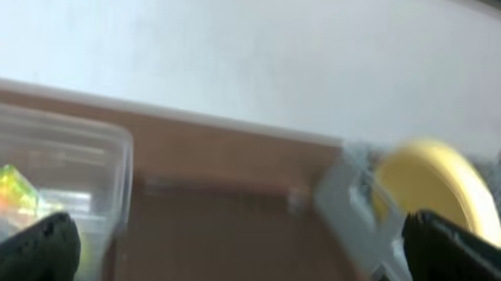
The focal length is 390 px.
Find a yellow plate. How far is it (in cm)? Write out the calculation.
Position in the image: (430, 179)
Edges: (383, 161), (493, 204)
Size in the image = √((493 - 383)² + (204 - 161)²) = 118 px
Actual size ≈ 13.5 cm
Depth = focal length × actual size / size in the image = 390 × 13.5 / 118 = 44.6 cm
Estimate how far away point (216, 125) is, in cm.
73.5
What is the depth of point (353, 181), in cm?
54.1
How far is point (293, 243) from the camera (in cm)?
51.0
